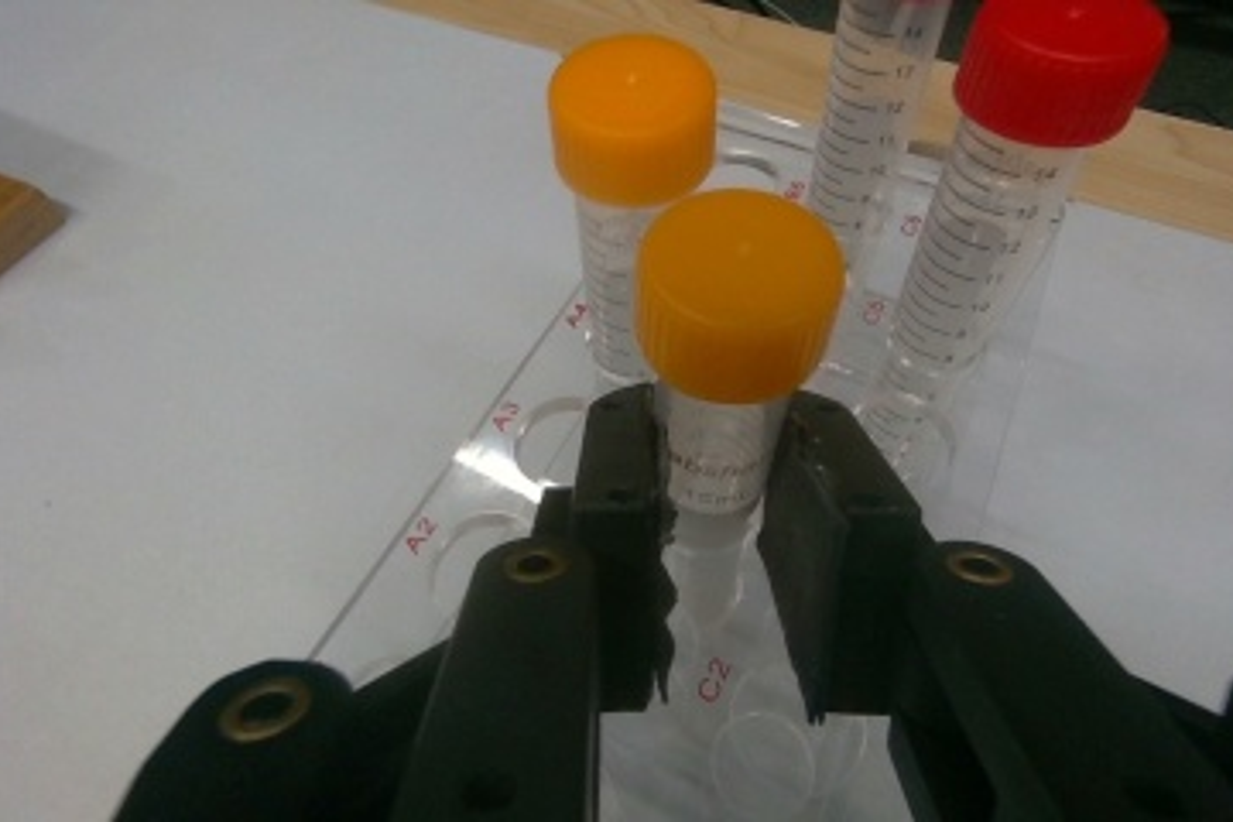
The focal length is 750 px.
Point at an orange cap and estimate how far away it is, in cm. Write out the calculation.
Location: (631, 87)
Opposite edges: (553, 119), (714, 119)
Apparent span = 714 − 553 = 161 px
Real span ≈ 1.9 cm
Distance = focal length × real span / apparent span = 750 × 1.9 / 161 = 8.9 cm
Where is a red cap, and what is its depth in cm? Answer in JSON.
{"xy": [1060, 56], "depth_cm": 8.3}
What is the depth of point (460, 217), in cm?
25.4
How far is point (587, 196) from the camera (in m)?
0.095
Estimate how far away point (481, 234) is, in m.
0.249
